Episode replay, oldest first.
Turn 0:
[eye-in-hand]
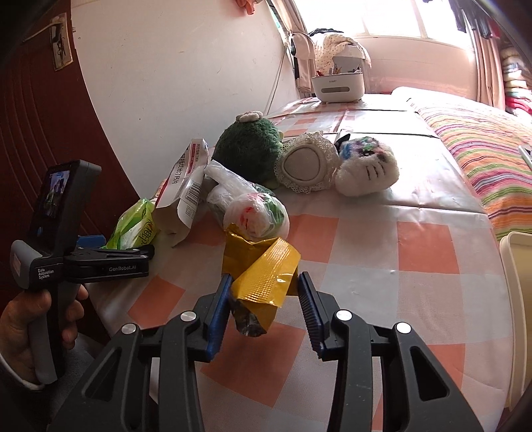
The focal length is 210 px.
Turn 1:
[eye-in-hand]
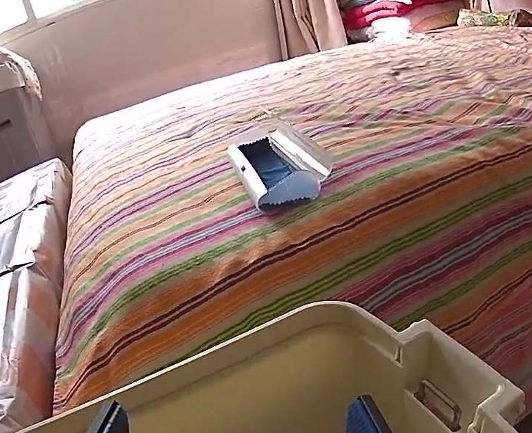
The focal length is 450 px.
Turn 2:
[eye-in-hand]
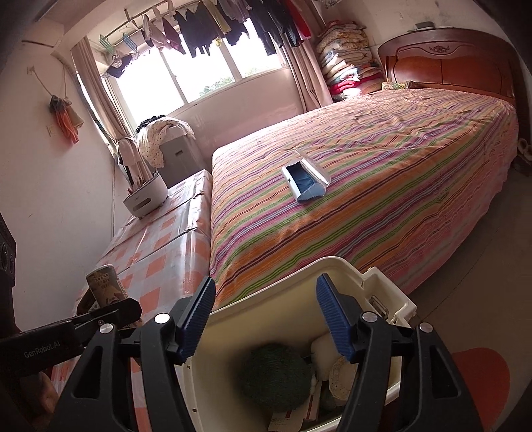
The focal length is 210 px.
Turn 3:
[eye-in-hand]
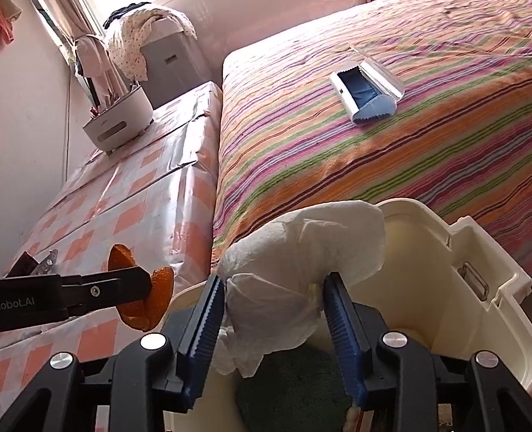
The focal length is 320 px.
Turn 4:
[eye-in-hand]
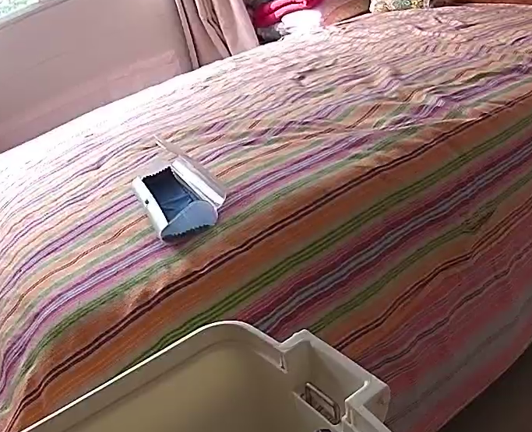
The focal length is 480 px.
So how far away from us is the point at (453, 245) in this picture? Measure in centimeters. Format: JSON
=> {"estimate_cm": 50.1}
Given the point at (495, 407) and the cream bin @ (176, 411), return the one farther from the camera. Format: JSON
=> {"estimate": "point at (495, 407)"}
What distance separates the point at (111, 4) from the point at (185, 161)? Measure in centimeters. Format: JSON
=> {"estimate_cm": 262.6}
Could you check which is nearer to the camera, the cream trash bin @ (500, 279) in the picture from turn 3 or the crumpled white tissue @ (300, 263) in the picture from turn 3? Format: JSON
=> {"estimate": "crumpled white tissue"}
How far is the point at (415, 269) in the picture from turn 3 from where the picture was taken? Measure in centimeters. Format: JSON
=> {"estimate_cm": 22.5}
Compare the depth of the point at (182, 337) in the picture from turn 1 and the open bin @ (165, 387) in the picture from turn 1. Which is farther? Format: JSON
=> {"estimate": "point at (182, 337) in the picture from turn 1"}
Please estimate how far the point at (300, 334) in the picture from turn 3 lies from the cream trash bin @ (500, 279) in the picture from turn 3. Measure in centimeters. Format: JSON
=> {"estimate_cm": 12.2}
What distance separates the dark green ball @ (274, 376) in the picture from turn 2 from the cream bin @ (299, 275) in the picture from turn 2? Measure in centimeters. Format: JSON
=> {"estimate_cm": 14.8}
